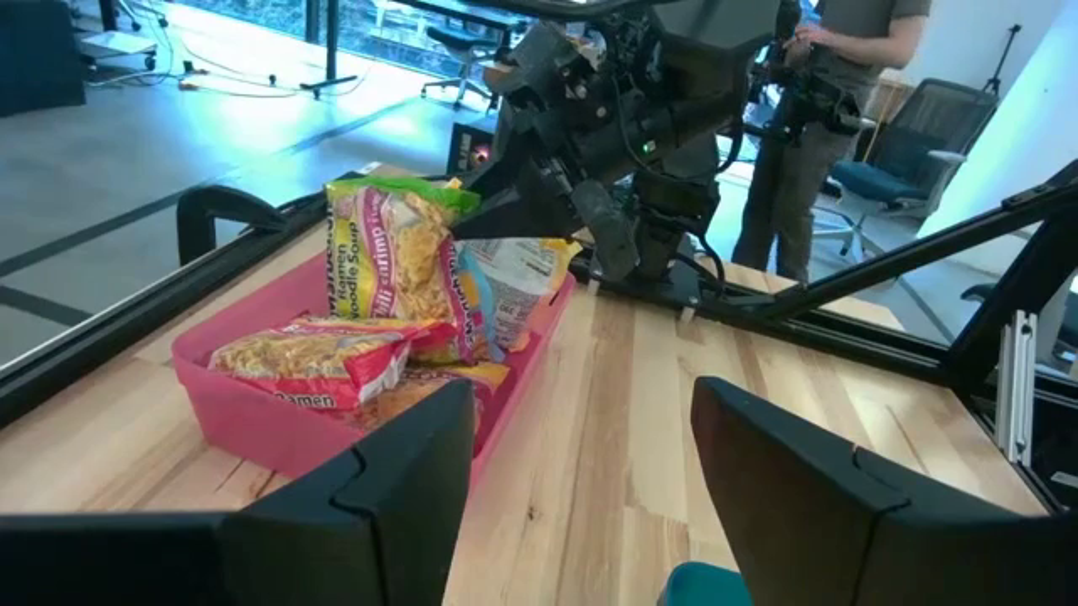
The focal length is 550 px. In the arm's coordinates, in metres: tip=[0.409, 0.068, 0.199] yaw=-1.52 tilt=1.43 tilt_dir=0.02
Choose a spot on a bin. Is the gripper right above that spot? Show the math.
Bin: at (236, 419)
Where the gripper would land: below the image
Offset right in the image ~ -0.151 m
Offset up in the image ~ 0.150 m
Image right, in the arm's axes = (cos(yaw), sin(yaw)) = (cos(-1.52), sin(-1.52)) = (0.051, -0.999)
Image up, in the arm's axes = (-sin(yaw), cos(yaw)) = (0.999, 0.051)
Move = offset right * image right + offset up * image up = -0.151 * (0.051, -0.999) + 0.150 * (0.999, 0.051) = (0.142, 0.158) m
New position = tip + move = (0.409, 0.068) + (0.142, 0.158) = (0.551, 0.226) m
Distance to move = sqrt(0.142**2 + 0.158**2) = 0.212 m
Lined up (within 0.02 m)? 0.212 >= 0.02, so no
